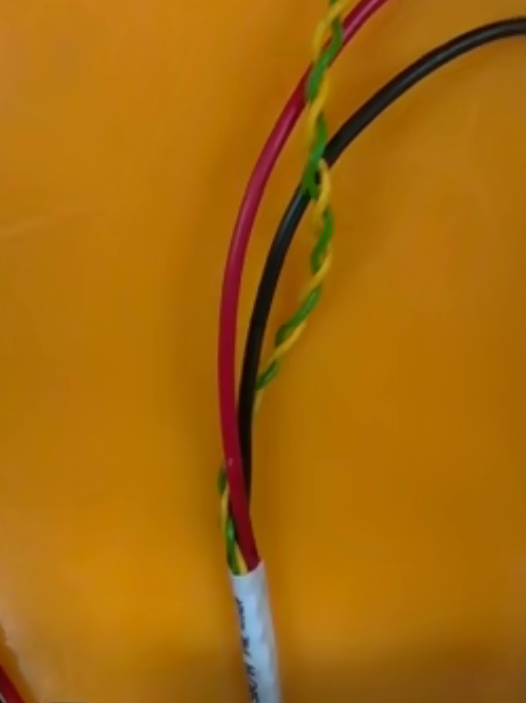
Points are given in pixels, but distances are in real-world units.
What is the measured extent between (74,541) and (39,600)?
0.41 inches

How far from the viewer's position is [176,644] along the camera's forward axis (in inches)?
4.57

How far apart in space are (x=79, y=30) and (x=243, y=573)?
6.8cm

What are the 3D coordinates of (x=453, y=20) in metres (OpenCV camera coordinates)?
(0.021, -0.037, 0.089)

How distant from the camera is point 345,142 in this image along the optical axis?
89 millimetres

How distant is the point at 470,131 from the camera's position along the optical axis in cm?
9.3

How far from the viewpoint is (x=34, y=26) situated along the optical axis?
3.63 inches

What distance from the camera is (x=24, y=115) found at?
0.312 feet

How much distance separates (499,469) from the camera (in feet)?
0.349

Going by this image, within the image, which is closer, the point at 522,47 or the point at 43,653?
the point at 522,47

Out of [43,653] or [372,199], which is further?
[43,653]

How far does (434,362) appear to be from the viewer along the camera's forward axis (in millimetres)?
102

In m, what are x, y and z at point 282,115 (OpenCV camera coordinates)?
(0.002, -0.025, 0.089)

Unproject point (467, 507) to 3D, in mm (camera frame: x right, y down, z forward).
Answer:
(27, 20, 108)

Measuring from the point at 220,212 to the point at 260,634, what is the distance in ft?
0.180

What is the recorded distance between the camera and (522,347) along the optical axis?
0.101m

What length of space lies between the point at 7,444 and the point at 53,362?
0.042 ft

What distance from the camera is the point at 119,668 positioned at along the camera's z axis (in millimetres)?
118

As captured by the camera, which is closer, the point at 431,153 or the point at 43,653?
the point at 431,153

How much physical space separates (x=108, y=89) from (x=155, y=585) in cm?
6.4

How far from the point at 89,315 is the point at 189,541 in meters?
0.033
